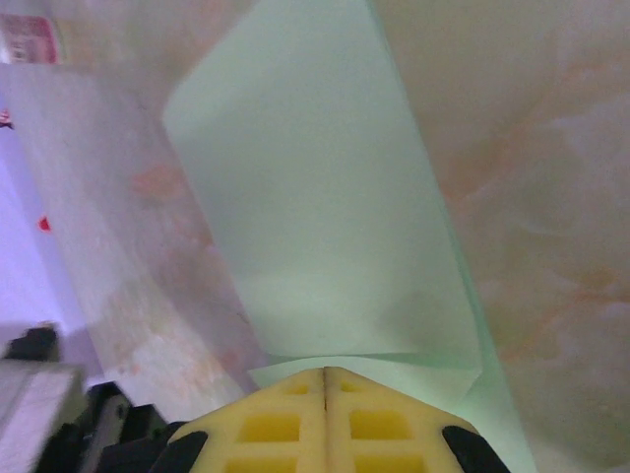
Operator: Depth reading at the spot at <490, 265>? Give it in millimetres.
Robot: 78 millimetres
Operator: How far away does the spot at <504, 272> sit from the point where this was shot? Give it in millimetres.
Robot: 76 millimetres
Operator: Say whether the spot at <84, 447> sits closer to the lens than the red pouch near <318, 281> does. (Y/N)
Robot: I can't see the red pouch here.
Operator: Locate the paper and estimate the distance from the camera (millimetres).
Robot: <325, 197>, 108 millimetres
